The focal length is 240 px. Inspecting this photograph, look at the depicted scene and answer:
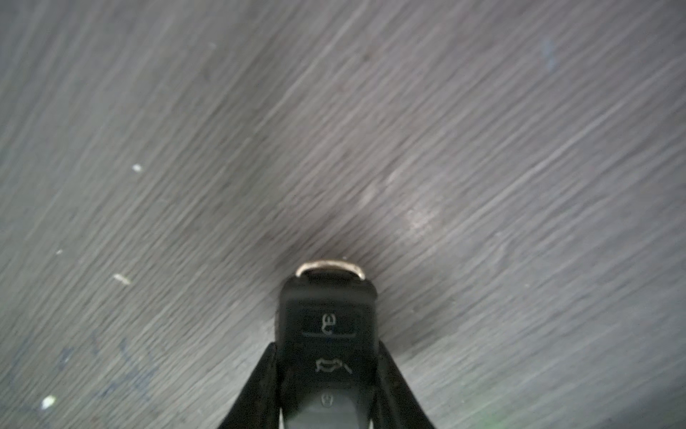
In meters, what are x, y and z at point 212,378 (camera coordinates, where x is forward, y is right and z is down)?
(0.106, -0.053, 0.067)

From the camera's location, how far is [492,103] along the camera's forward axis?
0.071m

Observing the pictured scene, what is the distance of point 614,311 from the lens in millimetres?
85

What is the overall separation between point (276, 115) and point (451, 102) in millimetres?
53

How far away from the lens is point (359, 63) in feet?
0.230

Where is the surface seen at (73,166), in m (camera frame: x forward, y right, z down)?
(0.084, -0.091, -0.016)

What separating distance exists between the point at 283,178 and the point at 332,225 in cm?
2.2

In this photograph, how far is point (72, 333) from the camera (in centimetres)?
10.4

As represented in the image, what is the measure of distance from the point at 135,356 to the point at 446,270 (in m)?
0.135

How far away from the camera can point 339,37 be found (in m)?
0.069

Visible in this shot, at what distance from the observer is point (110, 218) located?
0.289 feet

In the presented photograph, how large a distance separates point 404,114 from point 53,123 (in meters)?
0.116

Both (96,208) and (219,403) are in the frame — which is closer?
(96,208)

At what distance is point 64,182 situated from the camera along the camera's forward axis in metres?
0.085

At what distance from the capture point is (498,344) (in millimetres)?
92

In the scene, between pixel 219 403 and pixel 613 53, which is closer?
pixel 613 53

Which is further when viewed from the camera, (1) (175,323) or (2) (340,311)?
(1) (175,323)
